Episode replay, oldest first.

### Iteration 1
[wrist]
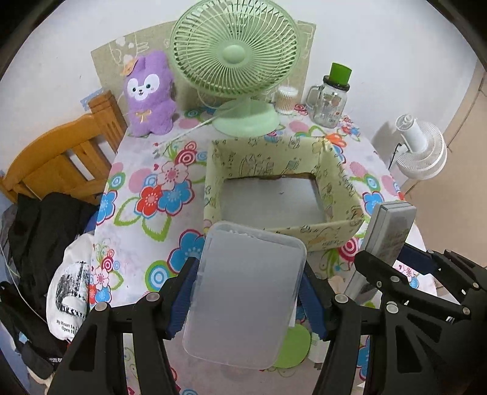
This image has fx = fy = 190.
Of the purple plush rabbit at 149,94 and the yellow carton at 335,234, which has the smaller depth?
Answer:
yellow carton
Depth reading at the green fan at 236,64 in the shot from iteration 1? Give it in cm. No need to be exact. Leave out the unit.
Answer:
22

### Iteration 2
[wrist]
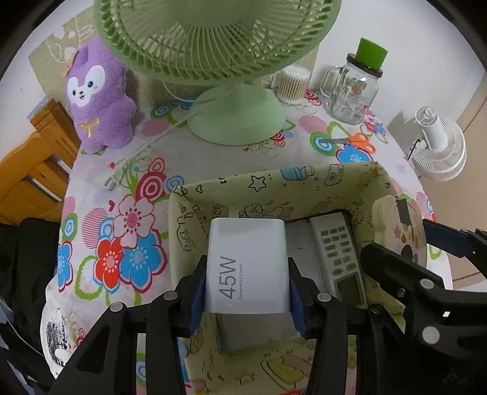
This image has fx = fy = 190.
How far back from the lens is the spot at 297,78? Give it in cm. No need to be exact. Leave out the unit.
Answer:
26
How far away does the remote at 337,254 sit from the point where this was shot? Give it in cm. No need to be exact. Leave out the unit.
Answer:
18

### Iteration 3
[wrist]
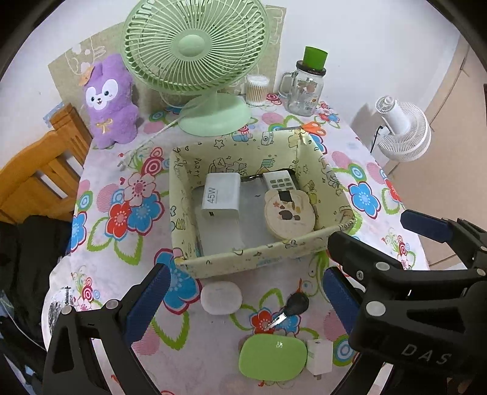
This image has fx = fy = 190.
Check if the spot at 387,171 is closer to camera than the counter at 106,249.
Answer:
No

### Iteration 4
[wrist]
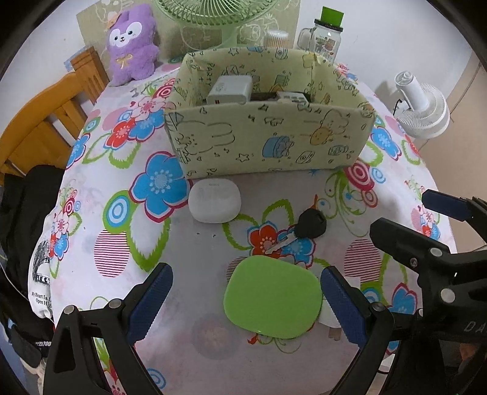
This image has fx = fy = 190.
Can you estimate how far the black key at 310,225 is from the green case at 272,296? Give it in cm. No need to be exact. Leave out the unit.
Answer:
8
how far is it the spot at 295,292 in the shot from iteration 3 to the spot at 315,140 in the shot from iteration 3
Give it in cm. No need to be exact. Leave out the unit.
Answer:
32
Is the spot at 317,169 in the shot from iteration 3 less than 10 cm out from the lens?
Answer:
No

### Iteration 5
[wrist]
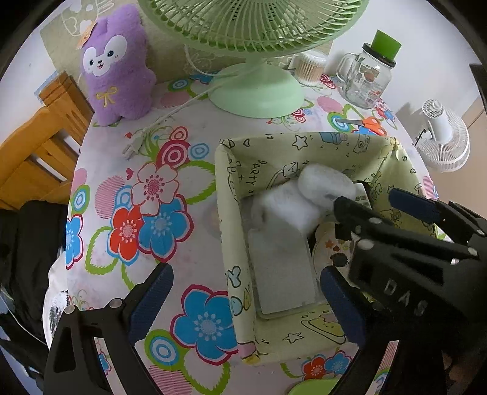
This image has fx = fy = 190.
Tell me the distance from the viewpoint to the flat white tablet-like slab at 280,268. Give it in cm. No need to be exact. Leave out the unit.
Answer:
16

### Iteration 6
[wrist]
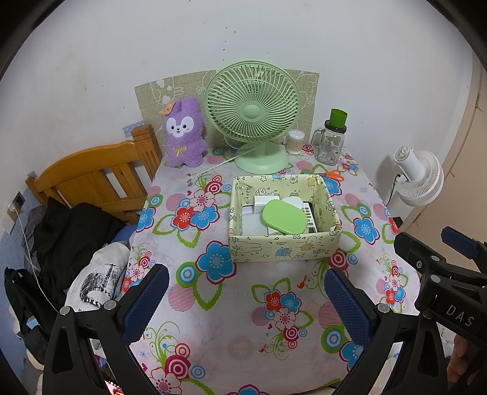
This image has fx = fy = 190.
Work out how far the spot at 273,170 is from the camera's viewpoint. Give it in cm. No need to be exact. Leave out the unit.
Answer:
54
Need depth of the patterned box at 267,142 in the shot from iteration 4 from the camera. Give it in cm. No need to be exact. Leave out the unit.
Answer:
16
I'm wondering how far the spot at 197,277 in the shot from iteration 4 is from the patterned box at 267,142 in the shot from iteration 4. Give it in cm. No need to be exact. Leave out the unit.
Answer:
14
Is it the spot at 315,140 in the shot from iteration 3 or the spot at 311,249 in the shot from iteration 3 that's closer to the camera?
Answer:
spot at 311,249 in the shot from iteration 3
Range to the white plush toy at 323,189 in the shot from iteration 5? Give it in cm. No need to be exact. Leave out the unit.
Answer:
14
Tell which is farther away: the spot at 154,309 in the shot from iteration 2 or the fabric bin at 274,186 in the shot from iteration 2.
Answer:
fabric bin at 274,186 in the shot from iteration 2
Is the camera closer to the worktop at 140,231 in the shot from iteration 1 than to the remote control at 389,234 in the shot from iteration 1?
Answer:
No
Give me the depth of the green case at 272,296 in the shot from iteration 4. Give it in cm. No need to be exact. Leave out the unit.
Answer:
16
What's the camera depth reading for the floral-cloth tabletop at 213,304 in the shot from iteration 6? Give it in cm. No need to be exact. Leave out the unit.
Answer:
31
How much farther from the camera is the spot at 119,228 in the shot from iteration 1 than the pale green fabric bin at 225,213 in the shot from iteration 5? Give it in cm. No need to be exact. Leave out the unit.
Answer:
18
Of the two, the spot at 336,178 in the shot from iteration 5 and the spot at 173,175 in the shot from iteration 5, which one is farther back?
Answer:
spot at 173,175 in the shot from iteration 5
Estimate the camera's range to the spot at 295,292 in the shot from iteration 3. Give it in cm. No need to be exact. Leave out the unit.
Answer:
24
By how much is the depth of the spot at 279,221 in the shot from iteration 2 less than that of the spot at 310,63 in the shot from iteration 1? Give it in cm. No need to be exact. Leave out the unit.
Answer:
28
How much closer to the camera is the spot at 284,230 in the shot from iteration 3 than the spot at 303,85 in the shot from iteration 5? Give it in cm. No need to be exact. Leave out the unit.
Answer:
7
